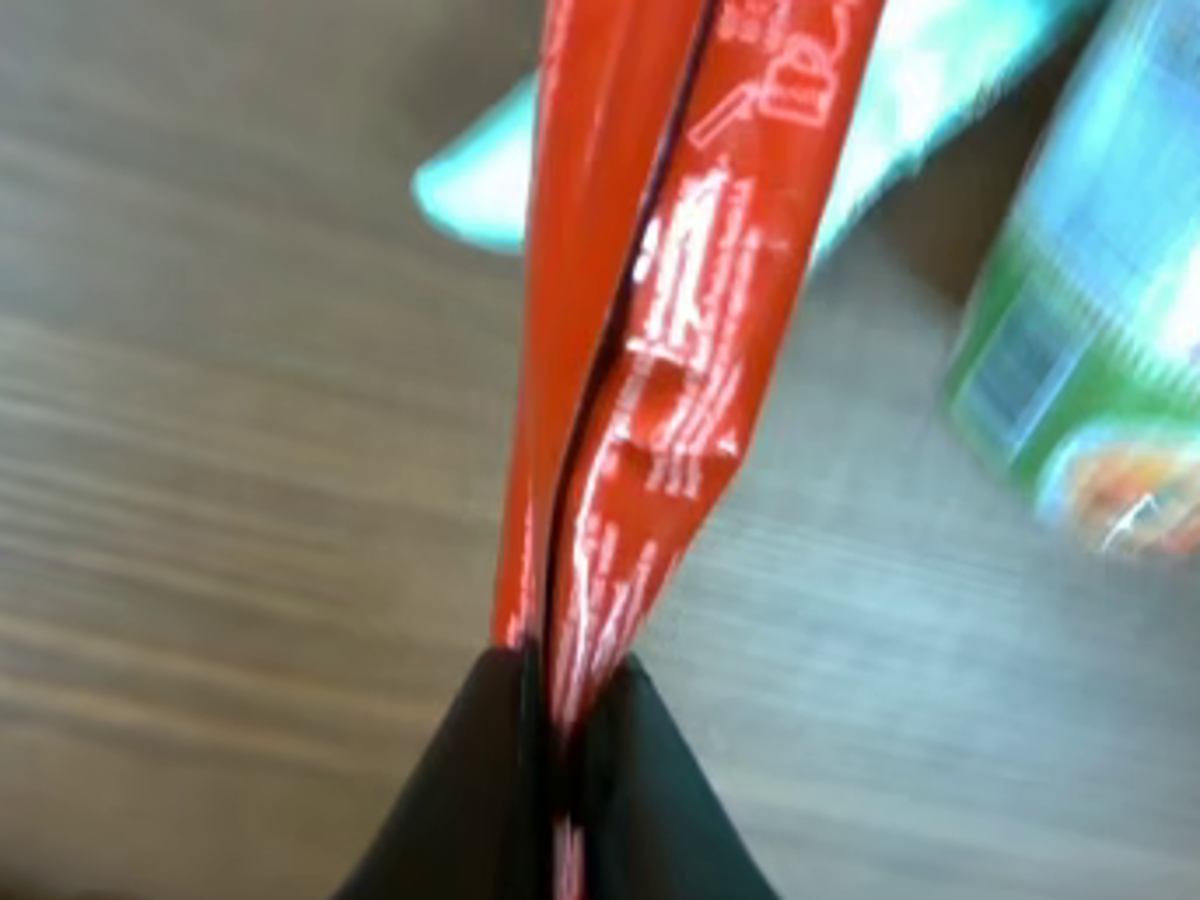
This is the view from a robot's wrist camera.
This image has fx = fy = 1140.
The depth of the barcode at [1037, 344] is 23 centimetres.
